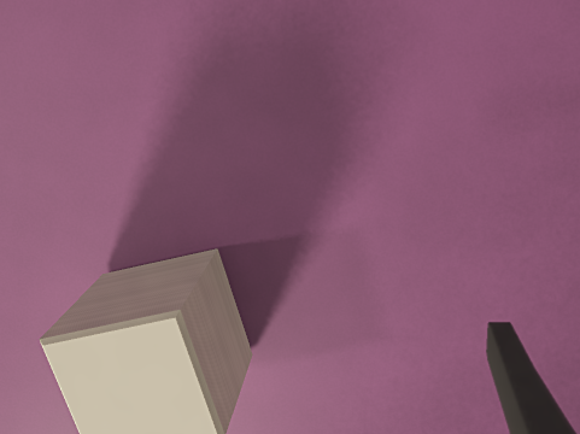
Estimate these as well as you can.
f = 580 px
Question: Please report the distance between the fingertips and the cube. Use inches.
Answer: 2.9

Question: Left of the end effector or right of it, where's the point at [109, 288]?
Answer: left

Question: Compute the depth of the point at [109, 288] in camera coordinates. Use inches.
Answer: 7.5

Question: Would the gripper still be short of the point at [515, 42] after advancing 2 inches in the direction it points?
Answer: yes

